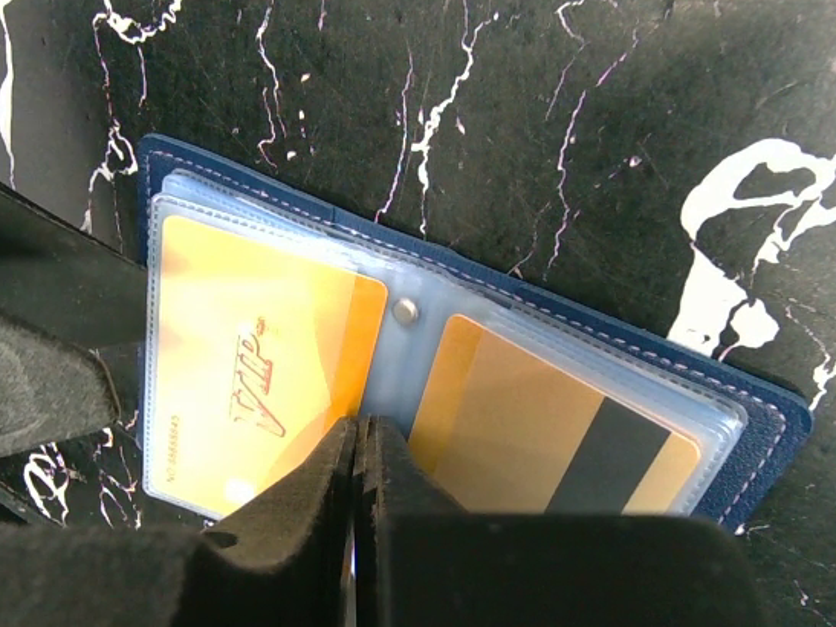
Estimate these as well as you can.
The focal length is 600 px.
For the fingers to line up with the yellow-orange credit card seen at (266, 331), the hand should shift 0.9 inches left.
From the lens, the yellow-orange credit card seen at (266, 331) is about 5.7 inches away.
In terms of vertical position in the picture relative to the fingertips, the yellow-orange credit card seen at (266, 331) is further up.
